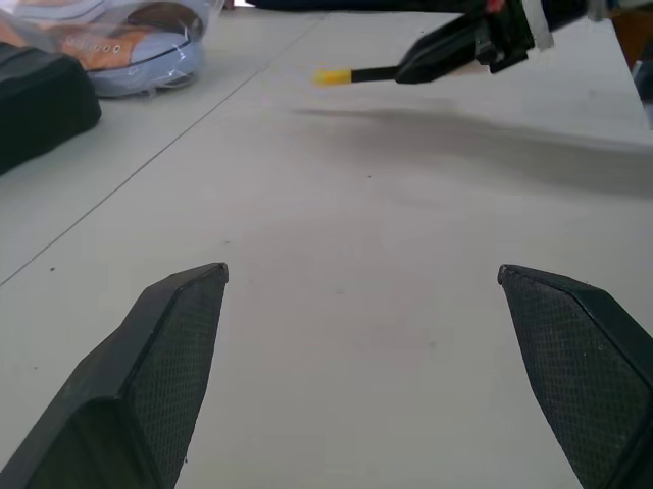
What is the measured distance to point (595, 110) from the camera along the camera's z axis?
1.218 feet

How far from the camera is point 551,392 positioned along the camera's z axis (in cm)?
8.0

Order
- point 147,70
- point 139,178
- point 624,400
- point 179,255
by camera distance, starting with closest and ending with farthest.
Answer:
point 624,400
point 179,255
point 139,178
point 147,70

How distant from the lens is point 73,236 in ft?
0.89

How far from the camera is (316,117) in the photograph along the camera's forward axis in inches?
14.83

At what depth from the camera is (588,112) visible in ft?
1.21

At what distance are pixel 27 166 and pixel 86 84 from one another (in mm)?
89

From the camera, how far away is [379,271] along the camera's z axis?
0.23 m

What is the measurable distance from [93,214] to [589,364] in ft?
1.01

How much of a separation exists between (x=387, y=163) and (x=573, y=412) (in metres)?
0.26

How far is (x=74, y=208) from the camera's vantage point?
0.968 ft

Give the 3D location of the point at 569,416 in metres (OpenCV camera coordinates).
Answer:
(0.045, 0.032, 0.074)

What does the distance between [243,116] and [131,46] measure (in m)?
0.16

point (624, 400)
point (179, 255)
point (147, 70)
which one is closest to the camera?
point (624, 400)

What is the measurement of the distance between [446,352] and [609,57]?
0.47m

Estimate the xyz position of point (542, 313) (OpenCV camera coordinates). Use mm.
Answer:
(45, 14, 84)

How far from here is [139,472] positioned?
6.0 centimetres

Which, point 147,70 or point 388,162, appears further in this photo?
point 147,70

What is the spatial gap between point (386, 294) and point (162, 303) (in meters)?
0.16

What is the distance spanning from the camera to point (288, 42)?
56.0 centimetres

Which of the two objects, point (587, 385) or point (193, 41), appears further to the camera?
point (193, 41)

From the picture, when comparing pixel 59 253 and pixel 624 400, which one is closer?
pixel 624 400

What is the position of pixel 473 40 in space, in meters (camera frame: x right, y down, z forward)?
(0.107, -0.150, 0.291)
